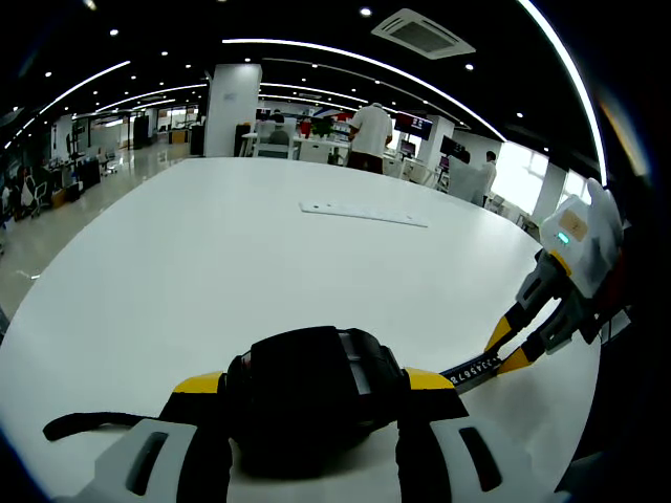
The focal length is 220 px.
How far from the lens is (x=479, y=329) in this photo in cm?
20.5

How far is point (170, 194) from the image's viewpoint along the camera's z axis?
0.37 meters

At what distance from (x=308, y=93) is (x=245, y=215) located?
21.828 feet

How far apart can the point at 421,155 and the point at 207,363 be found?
6.70 m

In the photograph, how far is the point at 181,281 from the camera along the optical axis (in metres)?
0.20

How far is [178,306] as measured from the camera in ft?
0.56

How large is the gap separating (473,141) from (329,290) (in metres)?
7.26

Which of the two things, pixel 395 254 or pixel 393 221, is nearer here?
pixel 395 254

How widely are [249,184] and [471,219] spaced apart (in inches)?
25.23

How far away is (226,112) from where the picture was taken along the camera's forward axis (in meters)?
3.70

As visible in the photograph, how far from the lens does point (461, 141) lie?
511.6cm

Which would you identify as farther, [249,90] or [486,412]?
[249,90]

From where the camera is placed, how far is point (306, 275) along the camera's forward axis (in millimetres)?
238

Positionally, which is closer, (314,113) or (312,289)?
(312,289)

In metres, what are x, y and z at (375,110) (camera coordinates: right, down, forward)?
(0.518, -1.522, 1.800)

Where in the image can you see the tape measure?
(316,393)

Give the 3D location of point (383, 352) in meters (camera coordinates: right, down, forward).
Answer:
(0.027, 0.041, 0.094)

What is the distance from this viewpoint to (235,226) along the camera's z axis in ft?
0.97
